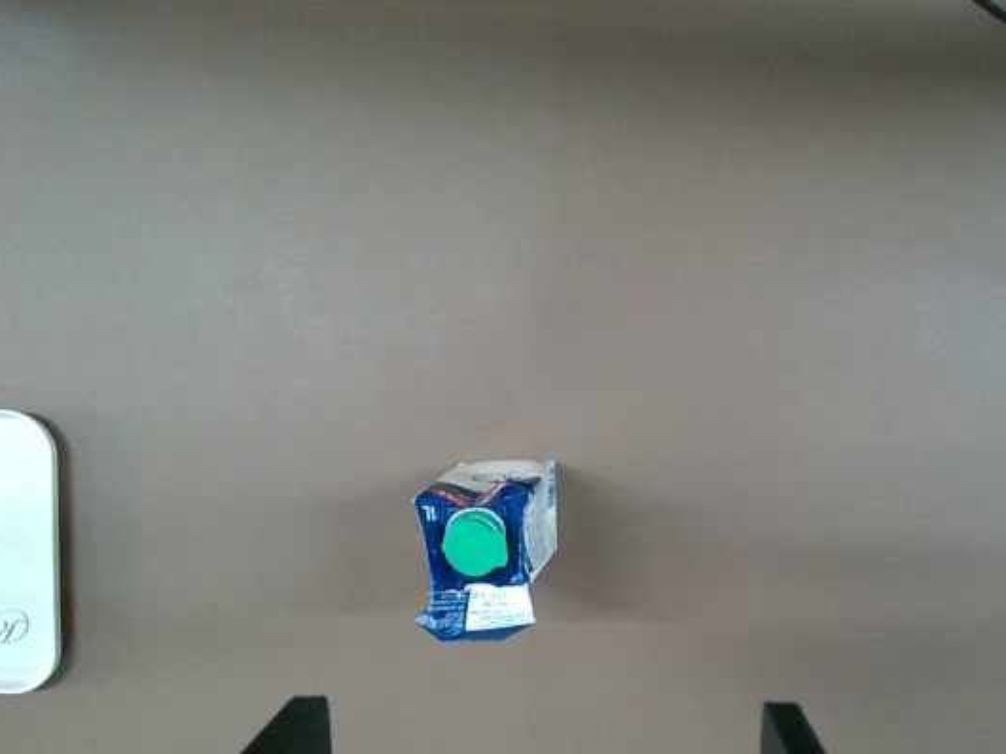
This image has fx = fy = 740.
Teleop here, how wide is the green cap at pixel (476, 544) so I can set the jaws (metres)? 0.032 metres.
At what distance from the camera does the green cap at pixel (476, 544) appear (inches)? 14.5 inches.
